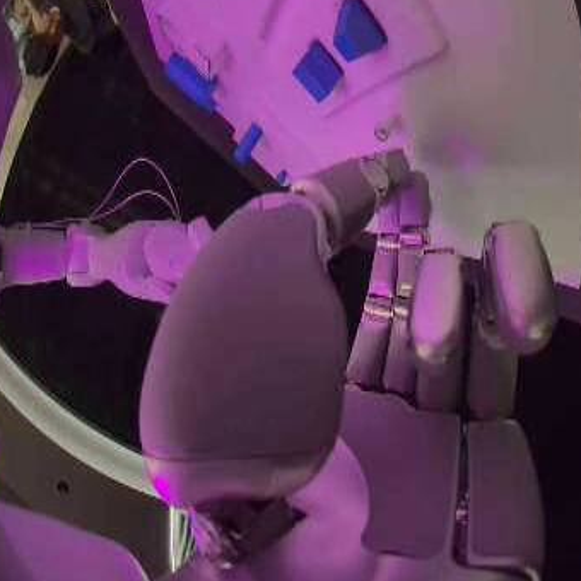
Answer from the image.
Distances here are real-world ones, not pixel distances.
What distance separates the spot at (x=361, y=26) from the spot at (x=428, y=12)?
roughly 2.8cm
How far back from the lens is the spot at (x=361, y=26)?
roughly 6.5cm
As seen in the photo, which lies farther from the camera: the spot at (x=504, y=96) or the spot at (x=351, y=69)?
the spot at (x=351, y=69)
Find the depth of the spot at (x=472, y=103).
roughly 6.7cm
The spot at (x=434, y=195) and the spot at (x=428, y=12): which one is nearer to the camera?
the spot at (x=428, y=12)
How far away from the viewer does the spot at (x=463, y=115) sit?
roughly 7.6cm
How far is it from the spot at (x=351, y=69) over to the spot at (x=434, y=195)?
roughly 9.7cm
Quick check: how far is the spot at (x=472, y=103) from the spot at (x=504, y=96)?
roughly 1.6cm
